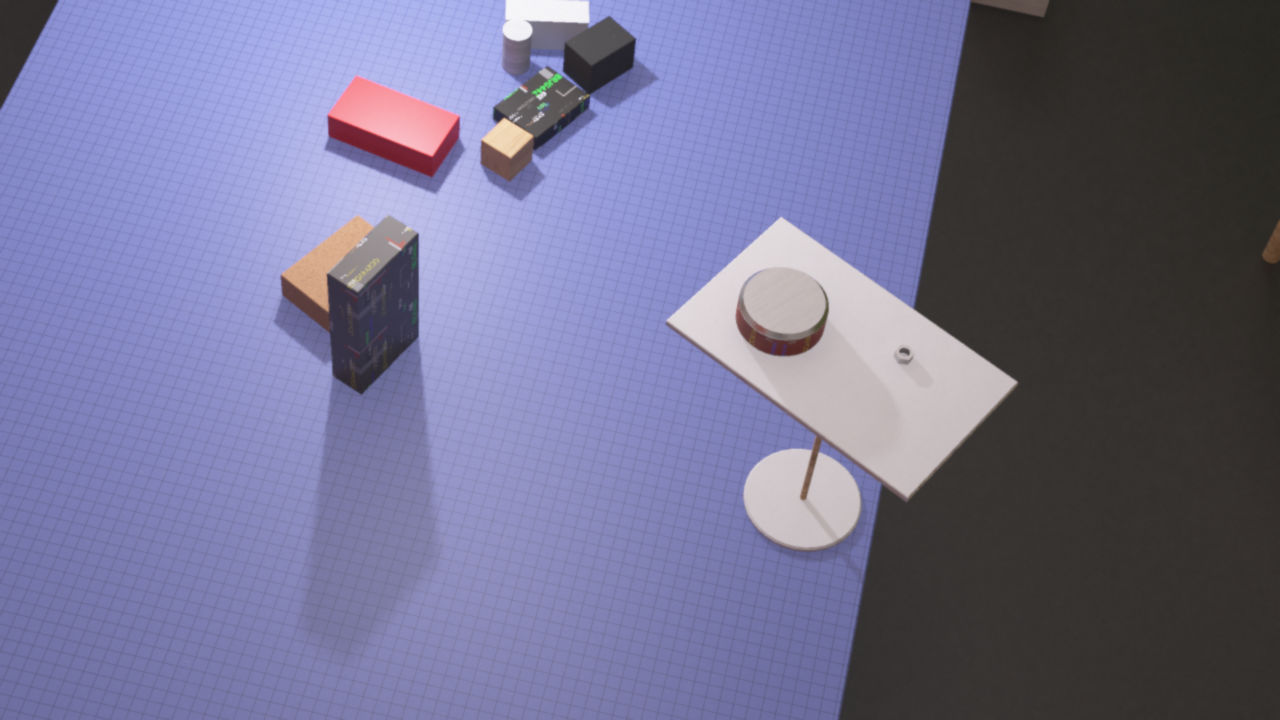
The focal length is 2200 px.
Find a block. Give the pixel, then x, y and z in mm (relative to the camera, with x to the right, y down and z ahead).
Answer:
(506,149), at (-150, -236, 2473)

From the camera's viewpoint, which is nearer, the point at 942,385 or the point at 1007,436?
the point at 942,385

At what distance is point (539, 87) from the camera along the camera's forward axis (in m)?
2.557

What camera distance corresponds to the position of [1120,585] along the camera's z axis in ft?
10.504

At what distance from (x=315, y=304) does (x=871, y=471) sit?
67.3cm

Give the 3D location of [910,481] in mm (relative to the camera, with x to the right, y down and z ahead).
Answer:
(244, 110, 1987)

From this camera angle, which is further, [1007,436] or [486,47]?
[1007,436]

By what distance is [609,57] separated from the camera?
8.404 feet

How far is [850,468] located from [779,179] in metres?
0.396

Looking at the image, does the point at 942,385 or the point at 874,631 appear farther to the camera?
the point at 874,631

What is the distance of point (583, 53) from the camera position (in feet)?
8.384

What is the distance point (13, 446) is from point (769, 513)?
775mm

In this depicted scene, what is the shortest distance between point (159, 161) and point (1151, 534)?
5.208ft

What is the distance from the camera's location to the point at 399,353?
234.4 cm

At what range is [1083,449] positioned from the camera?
333.6 centimetres

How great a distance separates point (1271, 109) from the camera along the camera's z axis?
377.9cm

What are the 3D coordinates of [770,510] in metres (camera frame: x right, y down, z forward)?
(0.134, 0.155, 2.265)

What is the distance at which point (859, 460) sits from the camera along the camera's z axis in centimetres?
199.6
